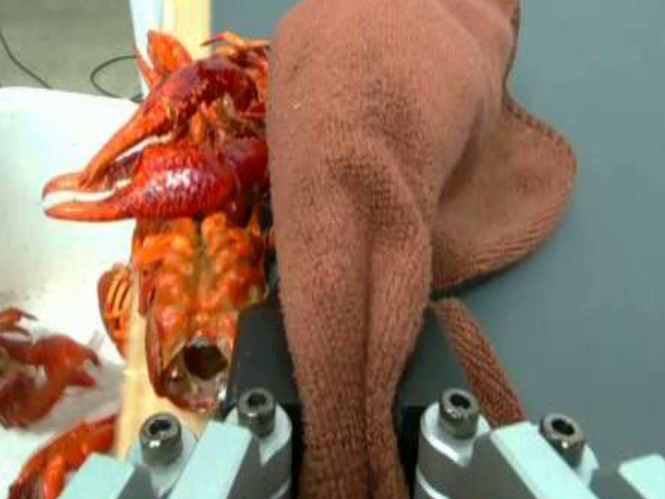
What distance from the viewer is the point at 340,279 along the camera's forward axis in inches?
4.05

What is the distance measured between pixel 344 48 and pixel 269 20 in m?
0.17

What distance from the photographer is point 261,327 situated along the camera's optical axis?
0.11 m

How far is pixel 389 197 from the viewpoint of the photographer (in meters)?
0.11

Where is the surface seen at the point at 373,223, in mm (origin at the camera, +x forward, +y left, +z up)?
(109, -9, 4)

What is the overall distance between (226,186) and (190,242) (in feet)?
0.06

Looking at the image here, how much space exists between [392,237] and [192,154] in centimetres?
7.7

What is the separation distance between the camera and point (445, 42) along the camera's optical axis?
140 millimetres

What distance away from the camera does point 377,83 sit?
0.389ft

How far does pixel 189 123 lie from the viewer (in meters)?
0.17

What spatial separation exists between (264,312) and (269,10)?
20.3 centimetres

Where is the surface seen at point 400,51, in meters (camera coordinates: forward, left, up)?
(0.126, -0.017, 0.037)

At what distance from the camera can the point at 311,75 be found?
0.405 ft

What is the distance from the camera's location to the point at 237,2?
0.29 metres

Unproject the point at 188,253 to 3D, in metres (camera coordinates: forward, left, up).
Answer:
(0.145, 0.044, -0.001)

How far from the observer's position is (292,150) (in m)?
0.12
